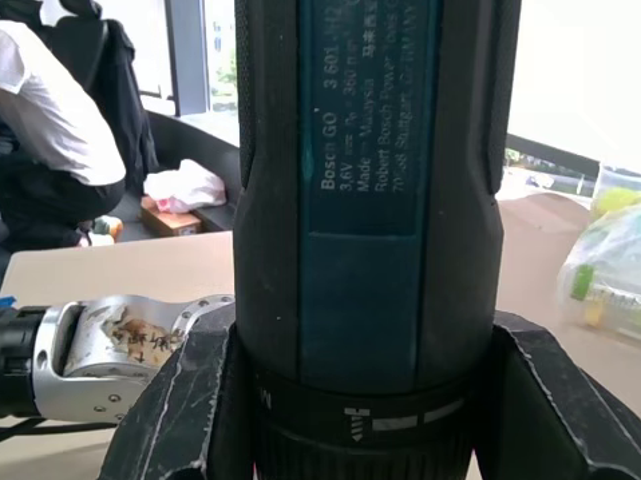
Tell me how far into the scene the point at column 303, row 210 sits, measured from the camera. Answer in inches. Around 2.5 inches
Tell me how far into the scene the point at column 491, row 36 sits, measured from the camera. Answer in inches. Around 2.4 inches
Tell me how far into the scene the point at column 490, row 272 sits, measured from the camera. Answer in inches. Around 2.8 inches
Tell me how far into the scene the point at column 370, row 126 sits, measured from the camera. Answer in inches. Around 2.4 inches
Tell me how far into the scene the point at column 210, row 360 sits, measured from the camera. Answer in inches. Around 2.8 inches
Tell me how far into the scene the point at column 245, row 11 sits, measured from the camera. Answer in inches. Around 2.5 inches
